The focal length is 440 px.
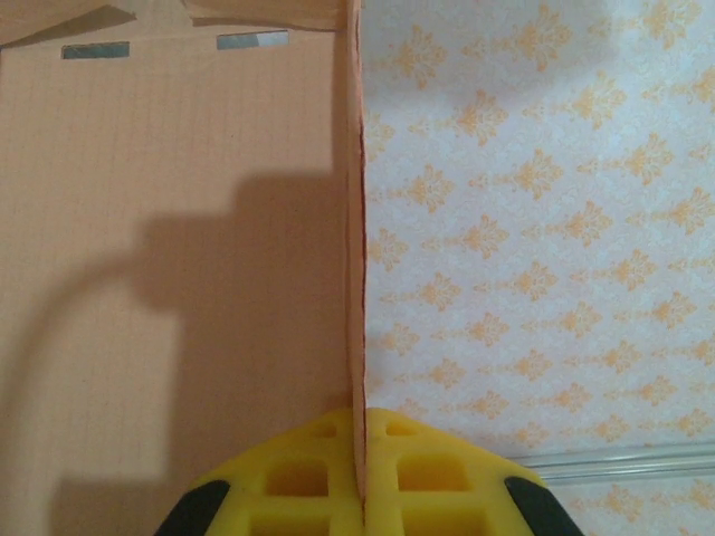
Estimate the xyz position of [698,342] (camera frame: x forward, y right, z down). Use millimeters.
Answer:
(601, 468, 108)

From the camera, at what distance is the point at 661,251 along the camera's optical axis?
1.776 ft

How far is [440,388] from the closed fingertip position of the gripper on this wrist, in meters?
0.596

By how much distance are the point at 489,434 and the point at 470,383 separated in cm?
11.7

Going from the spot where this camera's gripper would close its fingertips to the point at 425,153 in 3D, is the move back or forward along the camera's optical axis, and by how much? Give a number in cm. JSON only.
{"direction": "forward", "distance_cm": 40.0}

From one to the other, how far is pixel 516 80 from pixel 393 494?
0.482 metres

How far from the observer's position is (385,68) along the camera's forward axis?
0.453 m

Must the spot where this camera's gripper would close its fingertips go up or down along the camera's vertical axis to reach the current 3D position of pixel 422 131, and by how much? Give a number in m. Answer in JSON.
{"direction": "up", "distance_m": 0.183}

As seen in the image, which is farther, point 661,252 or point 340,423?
point 661,252

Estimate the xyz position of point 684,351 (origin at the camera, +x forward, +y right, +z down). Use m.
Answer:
(0.609, 0.454, 0.122)

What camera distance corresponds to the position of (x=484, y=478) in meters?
0.065

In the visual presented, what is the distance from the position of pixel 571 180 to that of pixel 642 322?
0.241 m

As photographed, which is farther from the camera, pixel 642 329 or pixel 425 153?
pixel 642 329

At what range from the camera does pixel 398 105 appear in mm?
470

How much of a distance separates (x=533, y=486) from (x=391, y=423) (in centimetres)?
3.4

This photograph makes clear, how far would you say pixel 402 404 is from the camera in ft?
2.217

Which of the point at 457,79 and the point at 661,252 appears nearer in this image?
the point at 457,79

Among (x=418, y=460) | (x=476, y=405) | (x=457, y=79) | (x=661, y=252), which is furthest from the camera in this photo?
(x=476, y=405)

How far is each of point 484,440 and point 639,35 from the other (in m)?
0.591

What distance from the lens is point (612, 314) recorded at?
0.587m

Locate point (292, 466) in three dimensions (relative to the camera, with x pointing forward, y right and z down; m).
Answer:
(0.072, -0.012, 0.033)

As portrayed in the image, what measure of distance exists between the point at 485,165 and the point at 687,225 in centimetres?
26.2

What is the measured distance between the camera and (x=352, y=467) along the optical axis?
0.223ft

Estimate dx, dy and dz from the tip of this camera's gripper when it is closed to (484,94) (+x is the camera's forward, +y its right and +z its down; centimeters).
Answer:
(37.0, 13.0, -21.6)

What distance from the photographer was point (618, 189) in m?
0.506

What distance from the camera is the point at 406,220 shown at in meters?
0.533

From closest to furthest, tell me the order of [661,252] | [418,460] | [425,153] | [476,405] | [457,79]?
1. [418,460]
2. [457,79]
3. [425,153]
4. [661,252]
5. [476,405]
